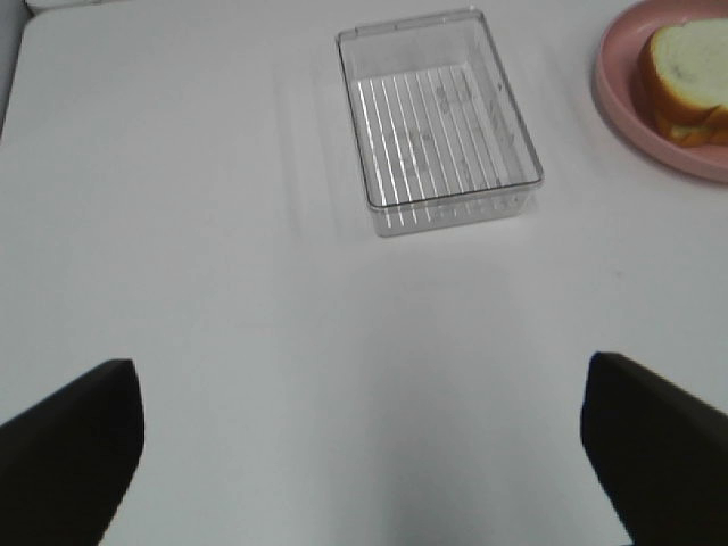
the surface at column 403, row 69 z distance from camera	540 millimetres.
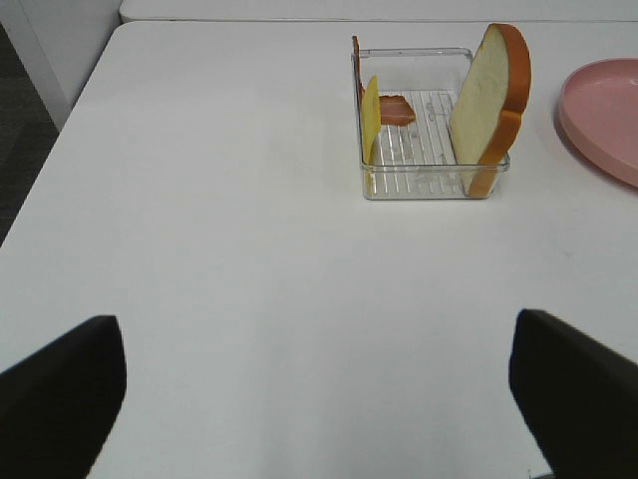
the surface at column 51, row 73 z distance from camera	548 millimetres.
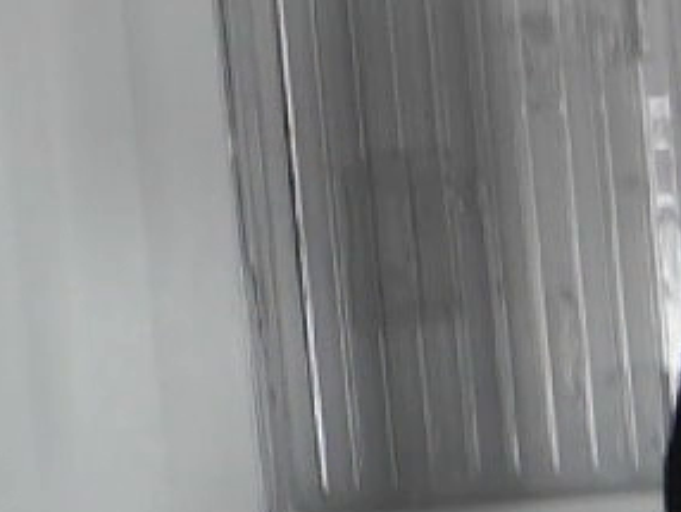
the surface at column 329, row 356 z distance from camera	348 millimetres.
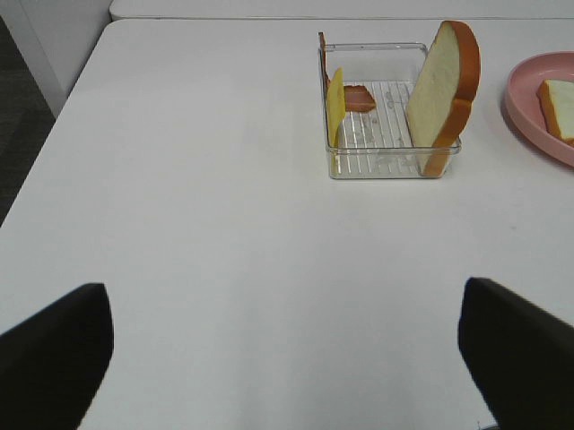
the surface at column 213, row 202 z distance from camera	455 millimetres.
